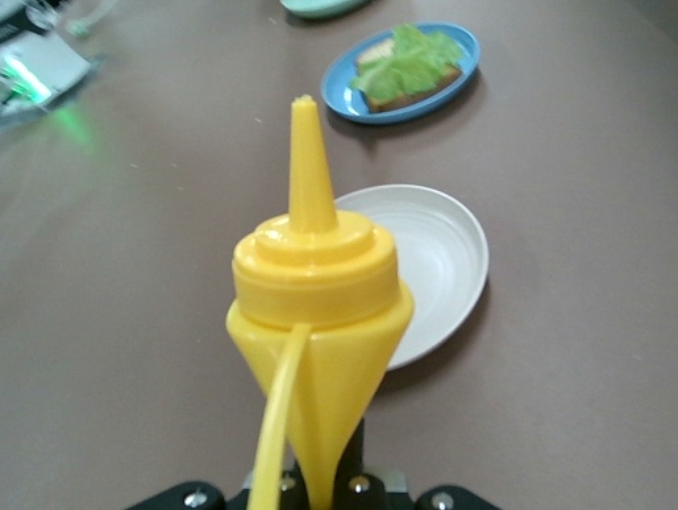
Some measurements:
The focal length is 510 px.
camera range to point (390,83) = 23 inches
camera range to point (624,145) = 18 inches
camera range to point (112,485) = 16 inches
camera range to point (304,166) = 4 inches
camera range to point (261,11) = 38 inches
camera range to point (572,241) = 16 inches
